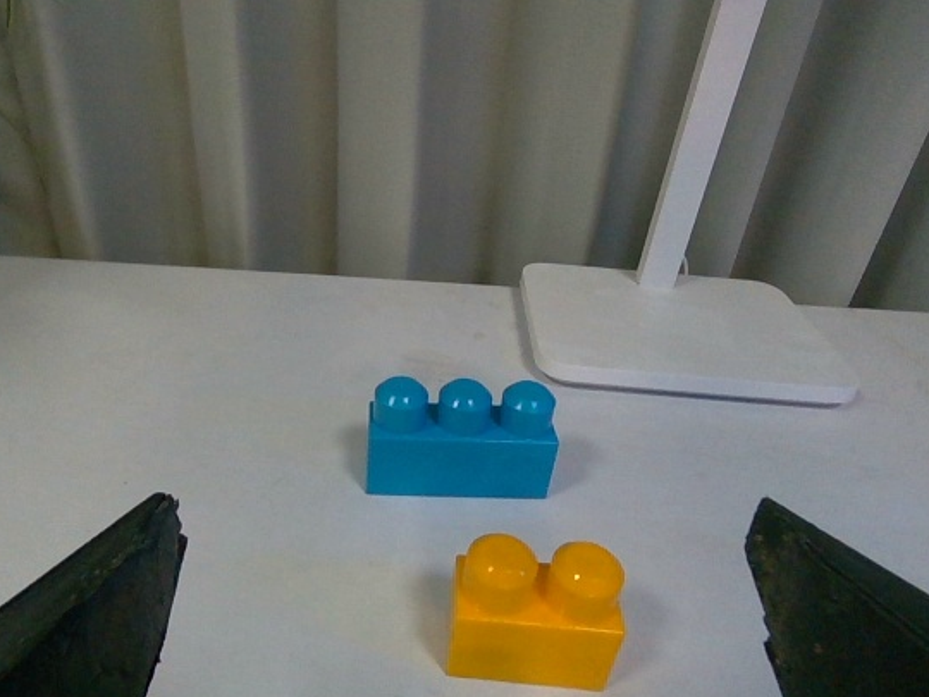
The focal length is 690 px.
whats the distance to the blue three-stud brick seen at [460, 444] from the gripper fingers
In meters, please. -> 0.238
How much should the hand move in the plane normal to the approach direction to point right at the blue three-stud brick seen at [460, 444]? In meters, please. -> right by 0.023 / down by 0.125
